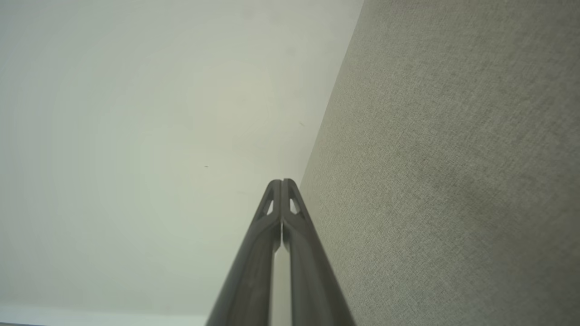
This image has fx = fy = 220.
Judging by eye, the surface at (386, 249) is 20 cm from the camera.
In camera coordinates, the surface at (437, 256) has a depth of 15 cm.
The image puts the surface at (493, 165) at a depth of 13 cm.
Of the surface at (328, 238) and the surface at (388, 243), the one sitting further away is the surface at (328, 238).
